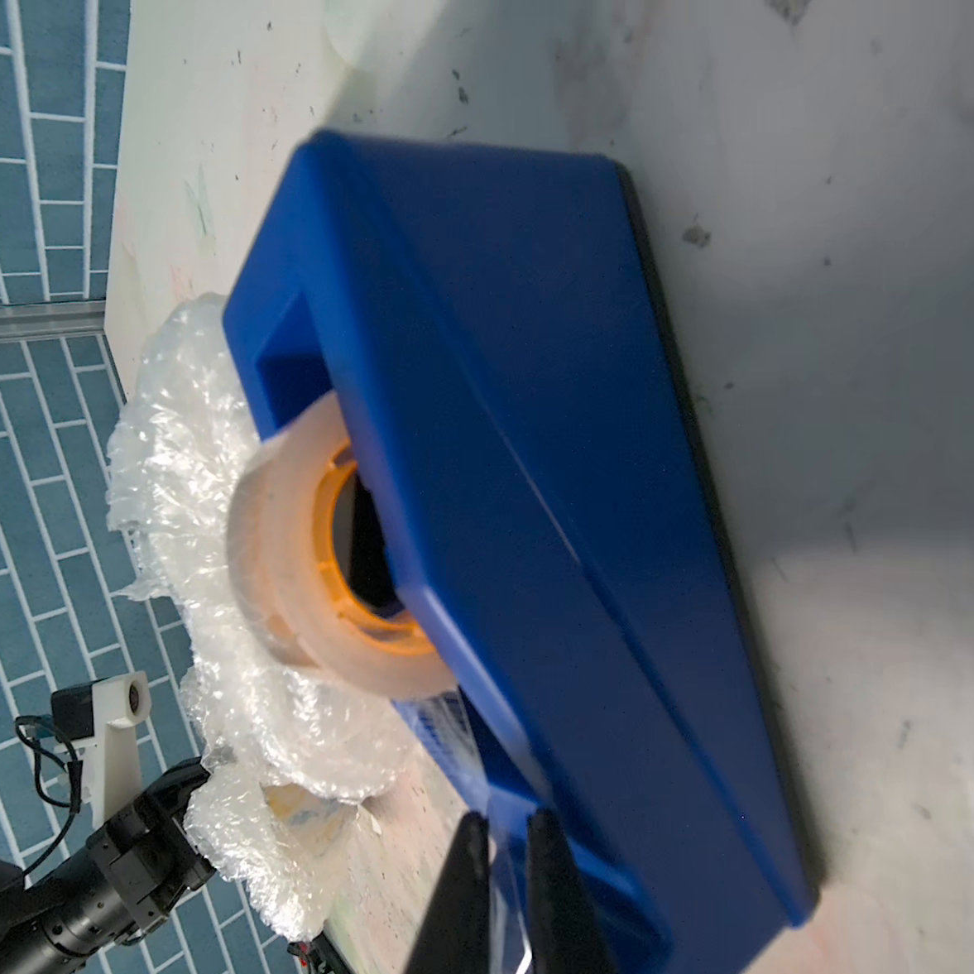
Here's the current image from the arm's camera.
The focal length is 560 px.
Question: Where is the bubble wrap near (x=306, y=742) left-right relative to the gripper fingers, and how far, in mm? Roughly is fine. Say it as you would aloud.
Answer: Left by fifty-six millimetres.

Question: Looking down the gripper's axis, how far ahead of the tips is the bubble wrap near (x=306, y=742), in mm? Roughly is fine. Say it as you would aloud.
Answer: Fifty-nine millimetres.

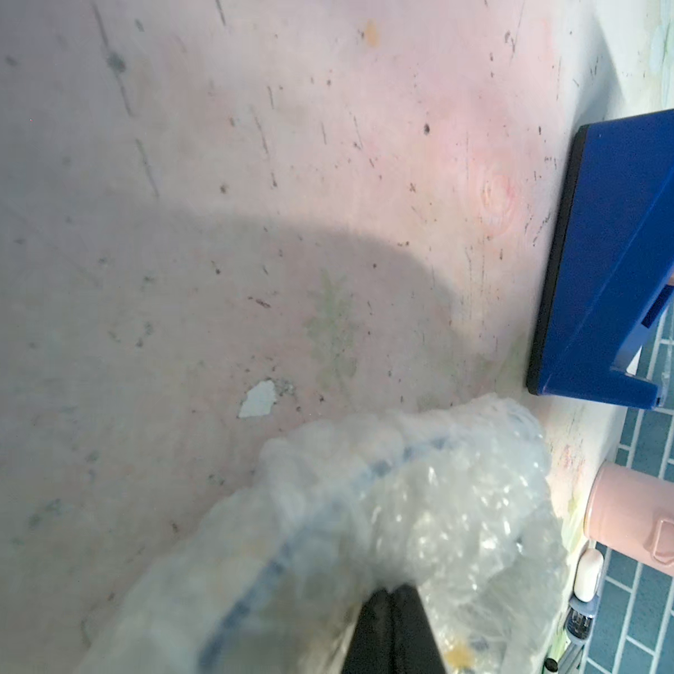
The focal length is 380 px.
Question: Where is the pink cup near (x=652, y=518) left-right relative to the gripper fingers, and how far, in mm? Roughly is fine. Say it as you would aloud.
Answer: Right by two hundred seventy-one millimetres.

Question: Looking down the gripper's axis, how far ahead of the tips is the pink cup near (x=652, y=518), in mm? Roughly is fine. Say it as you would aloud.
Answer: Two hundred seventeen millimetres.

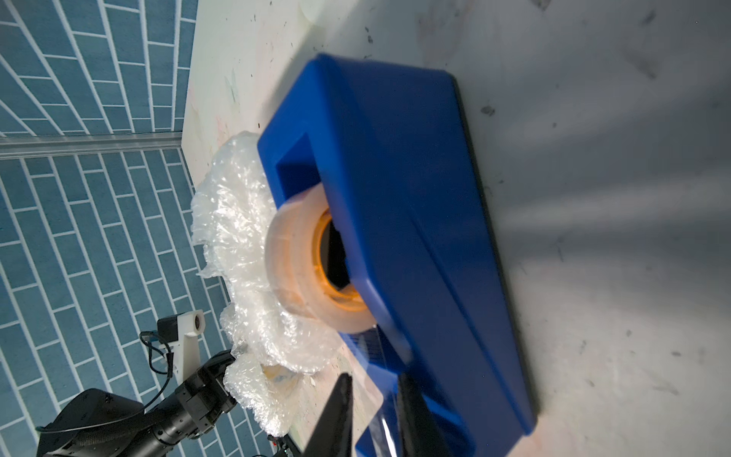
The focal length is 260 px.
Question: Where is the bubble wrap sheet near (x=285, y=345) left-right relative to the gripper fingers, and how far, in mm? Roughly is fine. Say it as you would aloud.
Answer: Left by fifty-three millimetres.

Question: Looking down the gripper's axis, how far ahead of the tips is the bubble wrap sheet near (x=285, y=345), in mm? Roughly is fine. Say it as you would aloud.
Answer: Fifty-six millimetres.

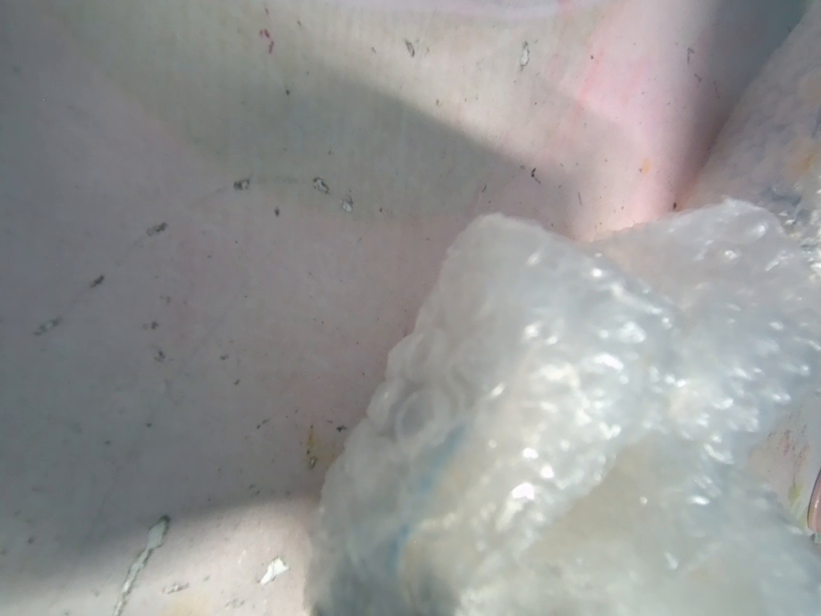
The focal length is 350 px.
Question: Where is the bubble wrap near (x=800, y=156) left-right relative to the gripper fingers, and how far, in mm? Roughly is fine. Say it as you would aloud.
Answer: Right by one hundred sixty-nine millimetres.

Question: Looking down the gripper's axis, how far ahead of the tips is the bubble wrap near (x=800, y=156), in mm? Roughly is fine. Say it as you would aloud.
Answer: Ninety-two millimetres.

